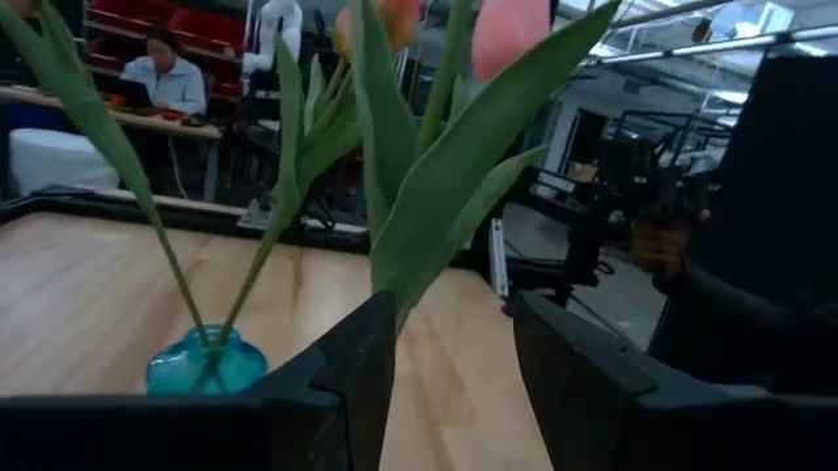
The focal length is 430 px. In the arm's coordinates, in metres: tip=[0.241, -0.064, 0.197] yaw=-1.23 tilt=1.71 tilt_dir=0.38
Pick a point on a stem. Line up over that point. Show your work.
Stem: at (432, 122)
Going straight down, the gripper lands at: (461, 313)
Offset right in the picture ≈ -0.019 m
Offset up in the picture ≈ 0.024 m
Picture right, in the arm's axes = (cos(yaw), sin(yaw)) = (cos(-1.23), sin(-1.23)) = (0.334, -0.942)
Picture up, in the arm's axes = (-sin(yaw), cos(yaw)) = (0.942, 0.334)
Move = offset right · picture right + offset up · picture up = -0.019 · (0.334, -0.942) + 0.024 · (0.942, 0.334) = (0.016, 0.026) m
Goal = tip + move = (0.241, -0.064) + (0.016, 0.026) = (0.257, -0.038) m
Length of the move = √(0.016² + 0.026²) = 0.031 m
Already lined up (within 0.02 m)? 0.031 ≥ 0.02, so no
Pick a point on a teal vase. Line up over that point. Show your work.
Teal vase: at (176, 372)
Going straight down, the gripper lands at: (461, 313)
Offset right in the picture ≈ -0.134 m
Offset up in the picture ≈ 0.128 m, after correcting for the viewing angle (in raw pixels, the point is below the landing spot)
Picture right, in the arm's axes = (cos(yaw), sin(yaw)) = (cos(-1.23), sin(-1.23)) = (0.334, -0.942)
Picture up, in the arm's axes = (-sin(yaw), cos(yaw)) = (0.942, 0.334)
Move = offset right · picture right + offset up · picture up = -0.134 · (0.334, -0.942) + 0.128 · (0.942, 0.334) = (0.076, 0.169) m
Goal = tip + move = (0.241, -0.064) + (0.076, 0.169) = (0.317, 0.105) m
Length of the move = √(0.076² + 0.169²) = 0.185 m
Already lined up (within 0.02 m)? 0.185 ≥ 0.02, so no
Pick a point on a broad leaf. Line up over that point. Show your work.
Broad leaf: at (388, 126)
Going straight down, the gripper lands at: (461, 313)
Offset right in the picture ≈ -0.031 m
Offset up in the picture ≈ 0.025 m
Picture right, in the arm's axes = (cos(yaw), sin(yaw)) = (cos(-1.23), sin(-1.23)) = (0.334, -0.942)
Picture up, in the arm's axes = (-sin(yaw), cos(yaw)) = (0.942, 0.334)
Move = offset right · picture right + offset up · picture up = -0.031 · (0.334, -0.942) + 0.025 · (0.942, 0.334) = (0.013, 0.038) m
Goal = tip + move = (0.241, -0.064) + (0.013, 0.038) = (0.254, -0.026) m
Length of the move = √(0.013² + 0.038²) = 0.040 m
Already lined up (within 0.02 m)? 0.040 ≥ 0.02, so no
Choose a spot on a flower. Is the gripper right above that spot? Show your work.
Flower: at (516, 34)
Going straight down, the gripper lands at: (461, 313)
Offset right in the picture ≈ 0.006 m
Offset up in the picture ≈ 0.085 m
Picture right, in the arm's axes = (cos(yaw), sin(yaw)) = (cos(-1.23), sin(-1.23)) = (0.334, -0.942)
Picture up, in the arm's axes = (-sin(yaw), cos(yaw)) = (0.942, 0.334)
Move = offset right · picture right + offset up · picture up = 0.006 · (0.334, -0.942) + 0.085 · (0.942, 0.334) = (0.082, 0.023) m
Goal = tip + move = (0.241, -0.064) + (0.082, 0.023) = (0.323, -0.041) m
Length of the move = √(0.082² + 0.023²) = 0.085 m
Lined up (within 0.02 m)? 0.085 ≥ 0.02, so no
